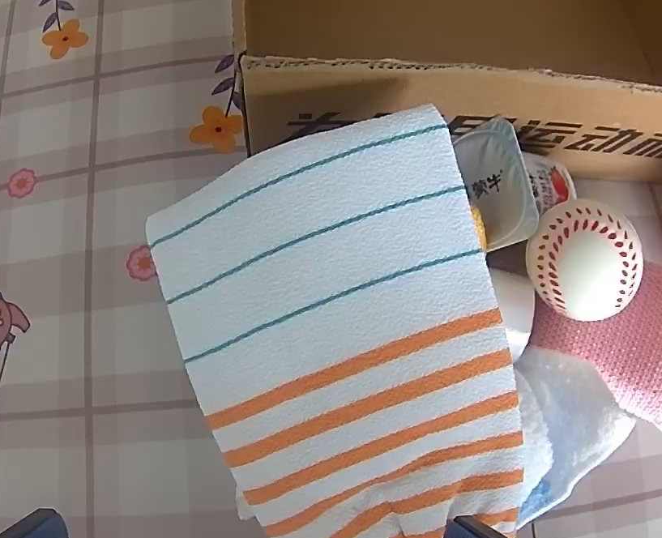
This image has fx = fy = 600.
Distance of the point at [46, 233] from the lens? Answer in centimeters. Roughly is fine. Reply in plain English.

From the lens, the point at [46, 233] is about 33 centimeters away.

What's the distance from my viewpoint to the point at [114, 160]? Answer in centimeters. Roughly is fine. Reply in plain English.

Looking through the camera, the point at [114, 160] is about 35 centimeters away.

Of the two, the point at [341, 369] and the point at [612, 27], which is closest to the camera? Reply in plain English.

Of the two, the point at [341, 369] and the point at [612, 27], the one nearest the camera is the point at [341, 369].

